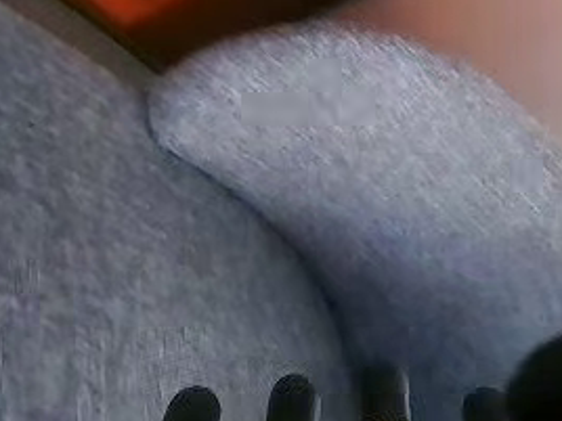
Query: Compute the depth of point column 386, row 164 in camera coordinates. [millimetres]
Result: 722 millimetres or so.
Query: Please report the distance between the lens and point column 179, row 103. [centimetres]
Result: That's 62.6 centimetres.
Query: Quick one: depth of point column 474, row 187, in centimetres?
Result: It's roughly 76.5 centimetres from the lens.
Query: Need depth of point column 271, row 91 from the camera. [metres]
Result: Estimated at 0.629 metres.
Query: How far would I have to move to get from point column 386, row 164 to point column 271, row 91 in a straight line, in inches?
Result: 6.7 inches
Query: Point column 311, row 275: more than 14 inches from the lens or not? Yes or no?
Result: yes
